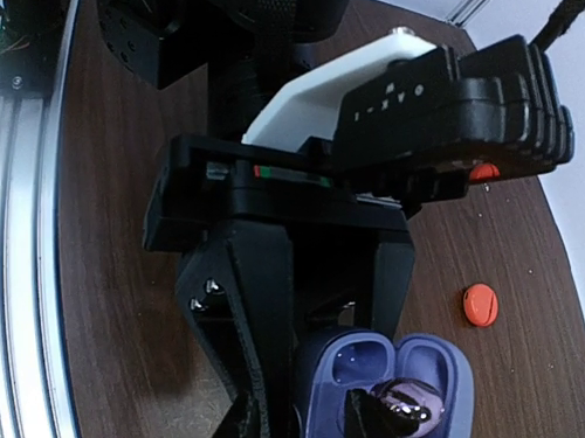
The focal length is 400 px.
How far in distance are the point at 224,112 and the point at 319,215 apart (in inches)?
2.70

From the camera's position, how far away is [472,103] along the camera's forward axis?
0.06 meters

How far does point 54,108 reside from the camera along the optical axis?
31.2cm

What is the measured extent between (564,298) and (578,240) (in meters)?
0.12

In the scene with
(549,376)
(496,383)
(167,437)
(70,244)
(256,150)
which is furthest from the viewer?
(549,376)

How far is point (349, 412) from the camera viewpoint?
3.44 inches

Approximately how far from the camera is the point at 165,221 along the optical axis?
12.9 centimetres

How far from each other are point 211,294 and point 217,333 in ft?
0.07

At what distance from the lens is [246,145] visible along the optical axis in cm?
12.5

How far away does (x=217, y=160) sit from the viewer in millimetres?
122

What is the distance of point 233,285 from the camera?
0.362 ft

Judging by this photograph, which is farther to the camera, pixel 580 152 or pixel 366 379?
pixel 580 152

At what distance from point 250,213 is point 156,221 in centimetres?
4.2

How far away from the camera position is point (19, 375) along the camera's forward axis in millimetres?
230

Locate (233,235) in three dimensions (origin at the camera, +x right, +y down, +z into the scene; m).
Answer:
(-0.016, 0.005, 0.110)

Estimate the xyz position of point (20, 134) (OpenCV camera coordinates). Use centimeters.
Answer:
(-24.2, -7.1, 29.0)

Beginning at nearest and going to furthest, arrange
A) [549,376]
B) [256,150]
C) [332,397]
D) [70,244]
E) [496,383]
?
[332,397] → [256,150] → [70,244] → [496,383] → [549,376]

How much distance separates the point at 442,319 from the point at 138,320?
305mm

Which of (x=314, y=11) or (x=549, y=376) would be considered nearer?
(x=314, y=11)

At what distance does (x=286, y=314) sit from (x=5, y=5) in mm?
386

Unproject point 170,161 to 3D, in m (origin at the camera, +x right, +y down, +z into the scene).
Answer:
(-0.038, -0.018, 0.119)

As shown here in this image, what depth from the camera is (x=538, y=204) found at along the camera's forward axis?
0.57 metres

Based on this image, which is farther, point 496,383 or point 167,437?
point 496,383
